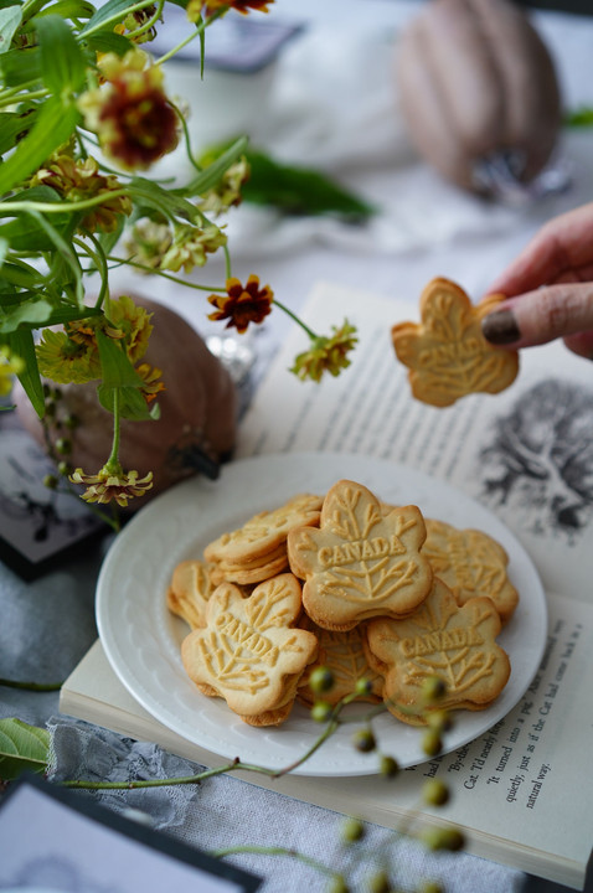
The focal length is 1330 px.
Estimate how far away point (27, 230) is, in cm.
46.9
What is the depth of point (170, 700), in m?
0.550
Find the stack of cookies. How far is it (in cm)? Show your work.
Location: (344, 607)
Opposite edges: (170, 609), (515, 604)
Apparent span = √((515 - 170)² + (609 - 604)²) = 345 px
True span ≈ 14.3 cm
Distance = focal length · true span / apparent span = 1330 · 14.3 / 345 = 55.1 cm
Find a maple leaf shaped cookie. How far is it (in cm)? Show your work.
Location: (360, 559)
Opposite edges: (308, 614), (410, 506)
Apparent span = √((410 - 308)² + (614 - 506)²) = 149 px
True span ≈ 6.1 cm
Distance = focal length · true span / apparent span = 1330 · 6.1 / 149 = 54.4 cm
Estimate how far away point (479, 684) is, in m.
0.539
